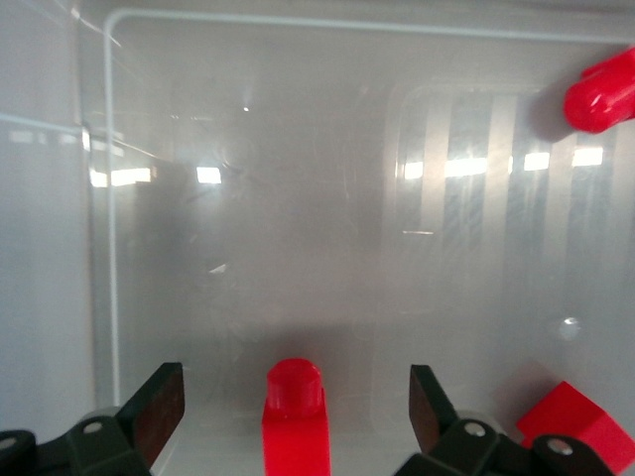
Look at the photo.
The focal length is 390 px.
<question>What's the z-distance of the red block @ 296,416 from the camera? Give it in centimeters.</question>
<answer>17.8 cm.</answer>
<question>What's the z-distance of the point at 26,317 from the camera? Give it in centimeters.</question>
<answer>20.3 cm.</answer>
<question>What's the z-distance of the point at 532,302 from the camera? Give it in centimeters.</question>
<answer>20.9 cm.</answer>
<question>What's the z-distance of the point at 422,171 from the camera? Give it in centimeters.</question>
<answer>19.8 cm.</answer>
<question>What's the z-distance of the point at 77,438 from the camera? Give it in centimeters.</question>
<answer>9.9 cm.</answer>
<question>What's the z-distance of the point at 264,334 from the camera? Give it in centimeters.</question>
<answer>20.6 cm.</answer>
